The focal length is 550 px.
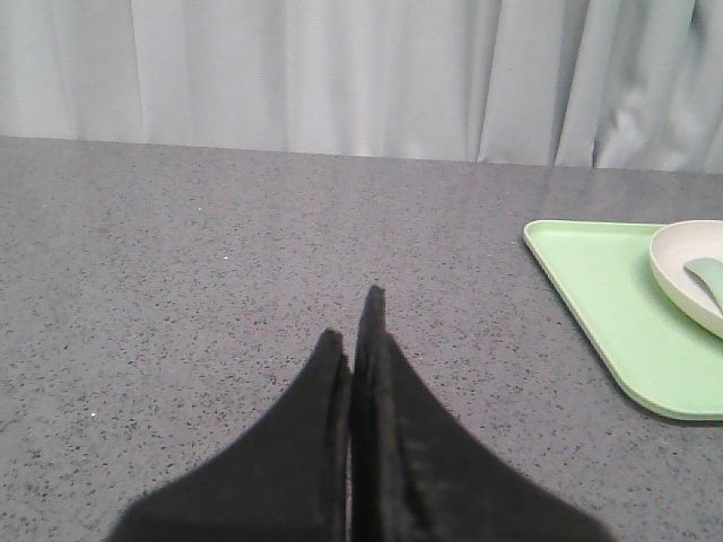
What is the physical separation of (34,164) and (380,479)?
0.687 m

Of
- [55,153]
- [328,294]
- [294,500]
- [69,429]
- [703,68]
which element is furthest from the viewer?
[703,68]

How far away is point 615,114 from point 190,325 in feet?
2.054

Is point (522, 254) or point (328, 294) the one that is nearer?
point (328, 294)

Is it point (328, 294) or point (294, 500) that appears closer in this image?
point (294, 500)

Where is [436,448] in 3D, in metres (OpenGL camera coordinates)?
(0.010, -0.027, -0.075)

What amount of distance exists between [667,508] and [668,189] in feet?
1.715

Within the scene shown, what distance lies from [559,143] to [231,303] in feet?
1.713

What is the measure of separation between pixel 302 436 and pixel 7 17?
745mm

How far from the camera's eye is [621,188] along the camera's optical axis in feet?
2.336

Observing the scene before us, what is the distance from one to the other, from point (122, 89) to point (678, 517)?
2.265 feet

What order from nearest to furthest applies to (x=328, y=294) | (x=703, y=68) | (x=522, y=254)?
1. (x=328, y=294)
2. (x=522, y=254)
3. (x=703, y=68)

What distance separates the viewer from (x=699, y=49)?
70.6 centimetres

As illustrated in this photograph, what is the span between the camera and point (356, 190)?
644 mm

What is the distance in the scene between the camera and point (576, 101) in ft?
2.372

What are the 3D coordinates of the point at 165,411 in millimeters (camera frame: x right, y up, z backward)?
(-118, -100, -335)

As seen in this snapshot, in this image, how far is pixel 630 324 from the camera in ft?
1.451

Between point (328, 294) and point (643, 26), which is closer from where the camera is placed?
point (328, 294)

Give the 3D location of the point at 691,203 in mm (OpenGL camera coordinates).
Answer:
(403, 52, -684)

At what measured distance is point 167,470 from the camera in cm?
30.1

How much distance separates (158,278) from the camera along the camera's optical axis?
0.456 m

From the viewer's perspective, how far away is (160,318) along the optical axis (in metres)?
0.411

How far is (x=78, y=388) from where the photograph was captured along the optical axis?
0.346 metres
